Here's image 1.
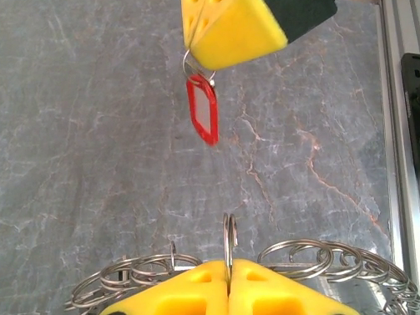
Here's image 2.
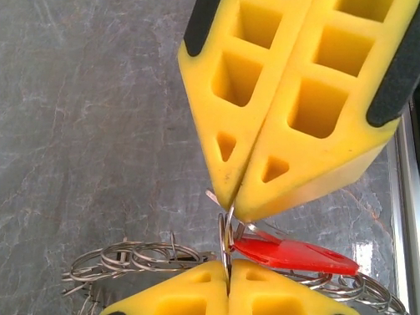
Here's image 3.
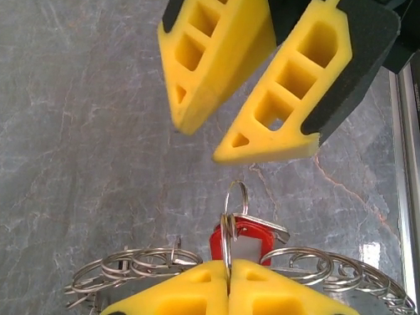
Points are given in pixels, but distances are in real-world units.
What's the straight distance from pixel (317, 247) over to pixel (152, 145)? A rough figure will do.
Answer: Approx. 19 centimetres
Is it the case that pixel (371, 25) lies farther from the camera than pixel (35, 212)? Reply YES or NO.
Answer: NO
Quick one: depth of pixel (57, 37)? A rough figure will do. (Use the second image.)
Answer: Approx. 45 centimetres
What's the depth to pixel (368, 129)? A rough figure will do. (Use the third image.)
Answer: Approx. 35 centimetres
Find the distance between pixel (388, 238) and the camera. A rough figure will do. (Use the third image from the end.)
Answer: Approx. 30 centimetres
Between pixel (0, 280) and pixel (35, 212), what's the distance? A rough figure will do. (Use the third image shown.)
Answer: Approx. 6 centimetres
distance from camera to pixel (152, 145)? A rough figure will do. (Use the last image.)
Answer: Approx. 35 centimetres
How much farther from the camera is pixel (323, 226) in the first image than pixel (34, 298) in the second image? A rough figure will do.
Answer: 5 centimetres
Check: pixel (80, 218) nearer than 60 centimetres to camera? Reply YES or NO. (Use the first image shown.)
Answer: YES
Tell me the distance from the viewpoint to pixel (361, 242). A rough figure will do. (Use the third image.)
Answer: Approx. 28 centimetres
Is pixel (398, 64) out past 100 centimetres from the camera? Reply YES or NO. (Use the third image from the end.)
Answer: NO
